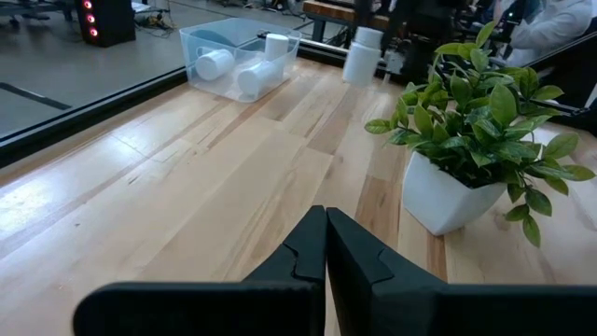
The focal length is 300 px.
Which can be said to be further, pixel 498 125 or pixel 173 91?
pixel 173 91

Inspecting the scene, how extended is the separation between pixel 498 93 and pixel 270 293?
23.5cm

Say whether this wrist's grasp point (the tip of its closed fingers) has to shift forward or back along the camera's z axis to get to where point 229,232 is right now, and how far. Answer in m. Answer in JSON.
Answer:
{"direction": "forward", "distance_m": 0.161}

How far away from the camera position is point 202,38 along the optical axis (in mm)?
510

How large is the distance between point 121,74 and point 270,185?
119.00 inches

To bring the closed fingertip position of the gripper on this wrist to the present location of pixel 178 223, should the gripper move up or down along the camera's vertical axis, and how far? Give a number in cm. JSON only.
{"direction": "down", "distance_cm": 2.8}

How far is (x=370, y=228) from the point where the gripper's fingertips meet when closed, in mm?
205

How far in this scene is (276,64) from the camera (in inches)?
20.79

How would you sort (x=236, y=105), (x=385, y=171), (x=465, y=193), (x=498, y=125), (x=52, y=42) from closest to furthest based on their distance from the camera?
(x=498, y=125)
(x=465, y=193)
(x=385, y=171)
(x=236, y=105)
(x=52, y=42)

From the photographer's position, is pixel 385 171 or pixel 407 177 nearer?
pixel 407 177

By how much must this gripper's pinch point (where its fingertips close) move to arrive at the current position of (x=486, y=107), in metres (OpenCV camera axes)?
(0.127, -0.065, 0.111)

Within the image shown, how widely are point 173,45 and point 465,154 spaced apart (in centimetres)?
405.5

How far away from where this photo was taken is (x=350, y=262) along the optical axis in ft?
0.238

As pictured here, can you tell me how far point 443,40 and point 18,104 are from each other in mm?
2680

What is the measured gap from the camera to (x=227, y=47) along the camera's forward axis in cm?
45.9

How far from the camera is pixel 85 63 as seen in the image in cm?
279.7

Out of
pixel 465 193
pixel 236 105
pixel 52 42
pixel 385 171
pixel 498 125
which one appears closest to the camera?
pixel 498 125

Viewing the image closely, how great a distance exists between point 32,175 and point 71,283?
14.2cm

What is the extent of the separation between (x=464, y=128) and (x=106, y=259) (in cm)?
29.9

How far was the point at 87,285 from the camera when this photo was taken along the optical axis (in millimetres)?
213

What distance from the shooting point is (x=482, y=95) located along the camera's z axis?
23.7 centimetres

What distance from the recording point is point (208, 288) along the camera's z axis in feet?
0.112

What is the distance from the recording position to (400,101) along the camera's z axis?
0.276 meters

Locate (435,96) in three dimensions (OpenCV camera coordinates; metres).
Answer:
(0.126, -0.069, 0.281)

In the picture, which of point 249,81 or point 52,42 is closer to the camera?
point 249,81

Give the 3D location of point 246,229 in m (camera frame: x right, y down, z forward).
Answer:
(-0.050, 0.054, 0.278)

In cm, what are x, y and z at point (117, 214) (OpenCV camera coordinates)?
(-16.3, 3.9, 26.7)
